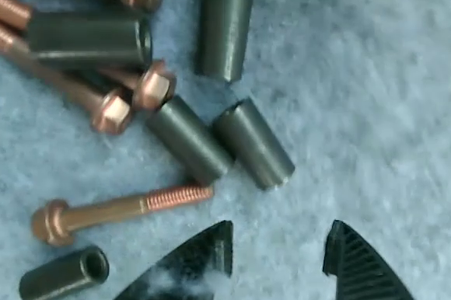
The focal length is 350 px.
**will need to grip the sleeve, how wide is it
Give it in inches.**
0.7

**What distance separates the sleeve from the camera, in inches?**
5.1

